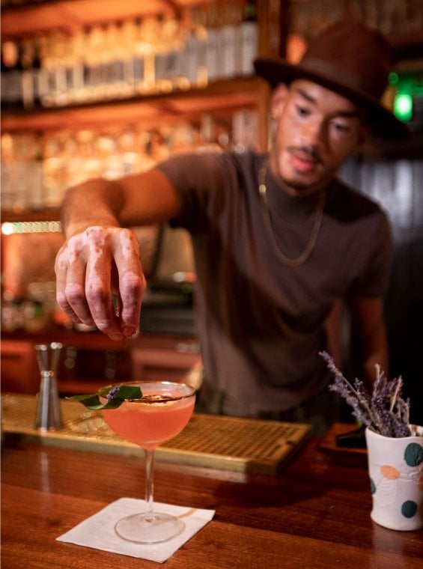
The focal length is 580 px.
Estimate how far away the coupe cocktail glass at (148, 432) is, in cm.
86.2
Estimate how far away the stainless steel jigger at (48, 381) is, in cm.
125.3
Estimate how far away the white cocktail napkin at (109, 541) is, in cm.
83.3
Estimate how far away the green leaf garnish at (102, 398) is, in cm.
83.2
